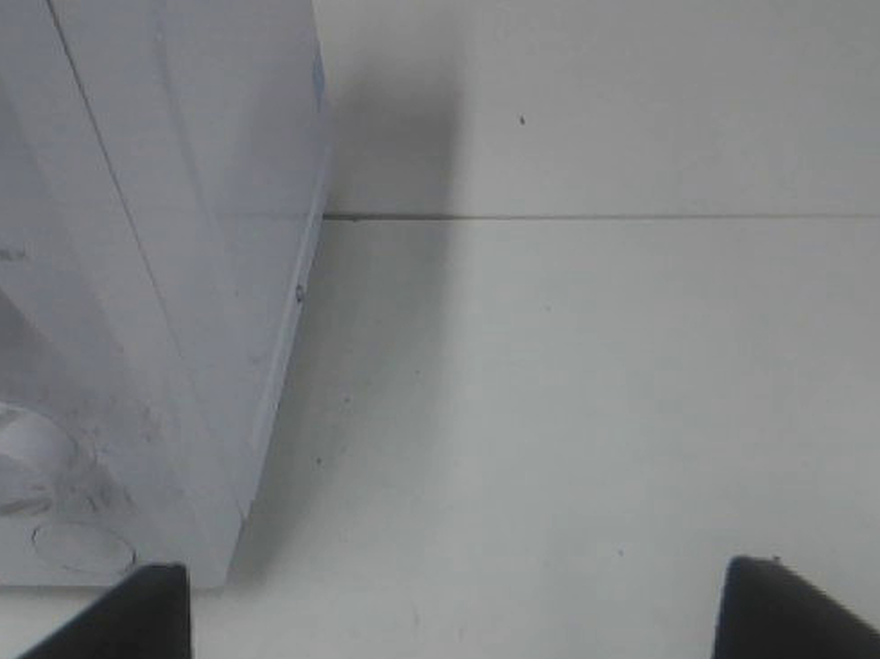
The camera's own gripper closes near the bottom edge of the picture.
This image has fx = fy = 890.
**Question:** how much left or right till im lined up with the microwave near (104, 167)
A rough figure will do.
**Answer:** left 89 millimeters

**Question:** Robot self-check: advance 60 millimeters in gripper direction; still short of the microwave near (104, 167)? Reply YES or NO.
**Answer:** YES

